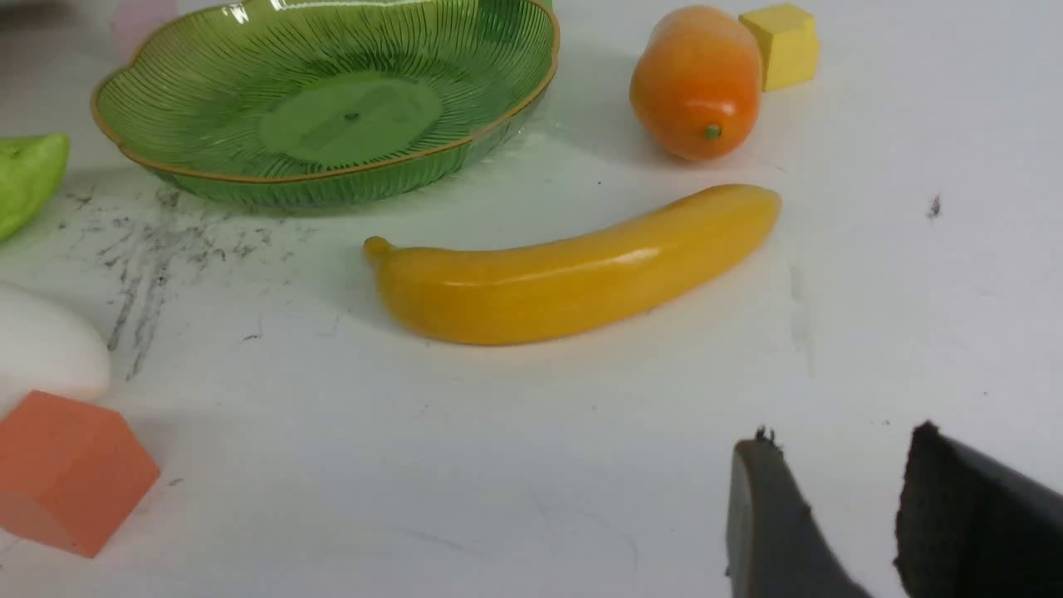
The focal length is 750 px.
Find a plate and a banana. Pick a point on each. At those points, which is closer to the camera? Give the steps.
Plate: pixel (249, 100), depth ≈ 45.7 cm
Banana: pixel (573, 269), depth ≈ 28.6 cm
Comparison: 28.6 < 45.7
Closer to the camera: banana
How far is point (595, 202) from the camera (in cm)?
37.3
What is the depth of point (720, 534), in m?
0.24
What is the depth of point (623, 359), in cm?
29.5
